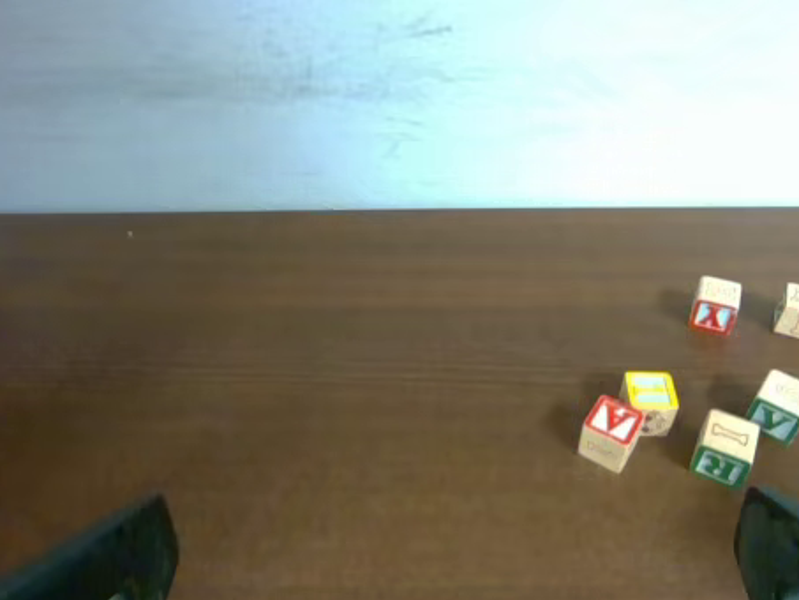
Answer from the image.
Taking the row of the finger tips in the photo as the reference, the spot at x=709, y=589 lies below it.
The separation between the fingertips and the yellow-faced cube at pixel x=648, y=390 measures 12.0 in.
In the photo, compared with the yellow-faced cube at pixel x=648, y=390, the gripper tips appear lower.
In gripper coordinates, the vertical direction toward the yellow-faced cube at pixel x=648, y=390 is down.
